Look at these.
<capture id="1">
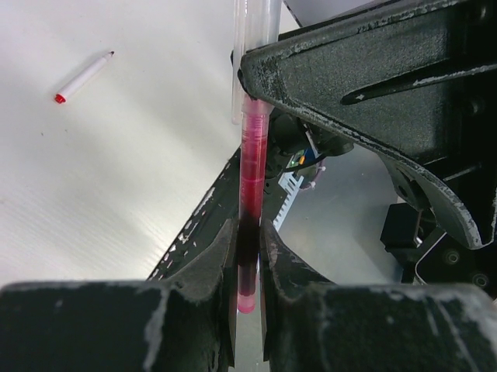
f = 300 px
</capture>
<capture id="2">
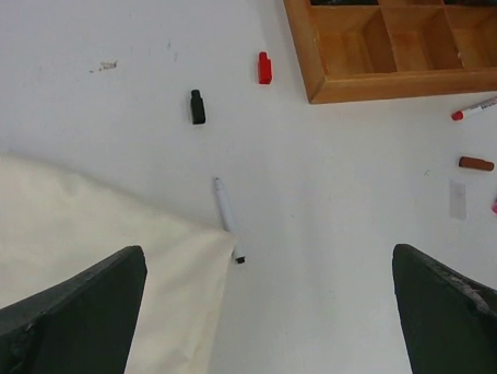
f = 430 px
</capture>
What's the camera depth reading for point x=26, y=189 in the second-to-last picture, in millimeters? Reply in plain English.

Relative to the camera, point x=26, y=189 in the second-to-last picture sits at a depth of 271 mm.

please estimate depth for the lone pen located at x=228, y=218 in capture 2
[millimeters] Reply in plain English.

Along the camera's viewing axis, the lone pen located at x=228, y=218 in capture 2 is 398 mm out.

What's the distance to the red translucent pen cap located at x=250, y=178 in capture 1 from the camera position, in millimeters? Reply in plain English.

The red translucent pen cap located at x=250, y=178 in capture 1 lies at roughly 116 mm from the camera.

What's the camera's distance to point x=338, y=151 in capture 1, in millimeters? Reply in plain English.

The photo places point x=338, y=151 in capture 1 at a depth of 397 mm.

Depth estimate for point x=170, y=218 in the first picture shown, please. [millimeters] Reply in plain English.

From where the picture was taken, point x=170, y=218 in the first picture shown is about 358 mm away.

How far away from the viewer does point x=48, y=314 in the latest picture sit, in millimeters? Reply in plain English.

Point x=48, y=314 in the latest picture is at a depth of 89 mm.

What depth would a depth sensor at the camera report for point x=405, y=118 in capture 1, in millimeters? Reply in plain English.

In camera coordinates, point x=405, y=118 in capture 1 has a depth of 102 mm.

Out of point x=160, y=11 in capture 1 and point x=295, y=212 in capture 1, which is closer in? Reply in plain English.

Checking point x=160, y=11 in capture 1 against point x=295, y=212 in capture 1, the one with less depth is point x=160, y=11 in capture 1.

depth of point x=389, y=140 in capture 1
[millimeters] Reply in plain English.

The depth of point x=389, y=140 in capture 1 is 106 mm.

